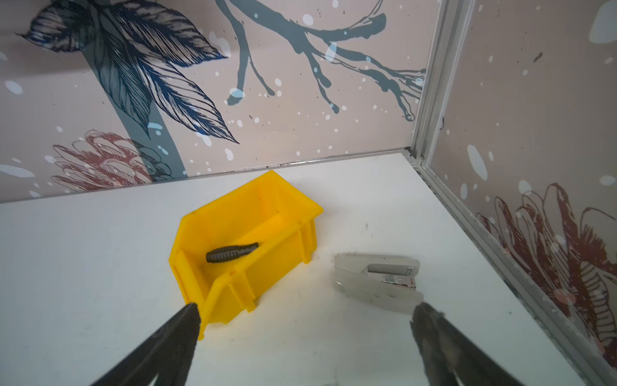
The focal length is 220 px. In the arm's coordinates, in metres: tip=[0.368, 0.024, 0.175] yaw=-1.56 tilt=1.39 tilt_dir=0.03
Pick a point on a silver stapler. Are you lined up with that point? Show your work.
Silver stapler: at (377, 280)
Where the gripper would land if lowered straight down: below the picture
Error right in the picture ≈ 0.074 m
Error up in the picture ≈ 0.093 m
Picture right, in the arm's axes = (cos(yaw), sin(yaw)) = (cos(-1.56), sin(-1.56)) = (0.011, -1.000)
Picture up, in the arm's axes = (-sin(yaw), cos(yaw)) = (1.000, 0.011)
Move = error right × picture right + error up × picture up = 0.074 × (0.011, -1.000) + 0.093 × (1.000, 0.011) = (0.094, -0.073) m
Target = tip + move = (0.368, 0.024) + (0.094, -0.073) = (0.462, -0.049) m
Distance to move = √(0.094² + (-0.073)²) = 0.119 m
Lined up (within 0.02 m)? 0.119 ≥ 0.02, so no
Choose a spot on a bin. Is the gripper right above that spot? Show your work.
Bin: at (234, 293)
Where the gripper would land if lowered straight down: below the picture
Error right in the picture ≈ -0.082 m
Error up in the picture ≈ 0.075 m
Picture right, in the arm's axes = (cos(yaw), sin(yaw)) = (cos(-1.56), sin(-1.56)) = (0.011, -1.000)
Picture up, in the arm's axes = (-sin(yaw), cos(yaw)) = (1.000, 0.011)
Move = error right × picture right + error up × picture up = -0.082 × (0.011, -1.000) + 0.075 × (1.000, 0.011) = (0.074, 0.083) m
Target = tip + move = (0.368, 0.024) + (0.074, 0.083) = (0.442, 0.107) m
Distance to move = √(0.074² + 0.083²) = 0.111 m
Lined up (within 0.02 m)? 0.111 ≥ 0.02, so no
